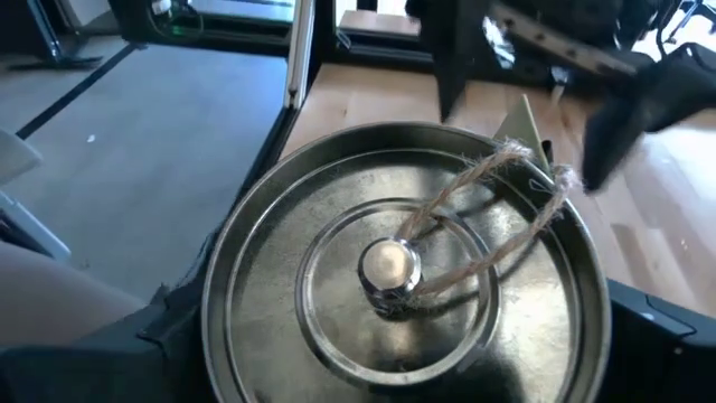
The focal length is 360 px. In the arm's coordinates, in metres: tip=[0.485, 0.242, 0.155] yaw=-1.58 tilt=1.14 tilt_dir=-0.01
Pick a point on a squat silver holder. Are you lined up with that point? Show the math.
Squat silver holder: at (391, 269)
Where the gripper would land if it went straight down: (400, 263)
Offset right in the image ≈ -0.006 m
Offset up in the image ≈ -0.022 m
Image right, in the arm's axes = (cos(yaw), sin(yaw)) = (cos(-1.58), sin(-1.58)) = (-0.009, -1.000)
Image up, in the arm's axes = (-sin(yaw), cos(yaw)) = (1.000, -0.009)
Move = offset right × image right + offset up × image up = -0.006 × (-0.009, -1.000) + (-0.022) × (1.000, -0.009) = (-0.022, 0.006) m
Target = tip + move = (0.485, 0.242) + (-0.022, 0.006) = (0.463, 0.248) m
Distance to move = √((-0.022)² + 0.006²) = 0.023 m
Lined up (within 0.02 m)? 0.023 ≥ 0.02, so no
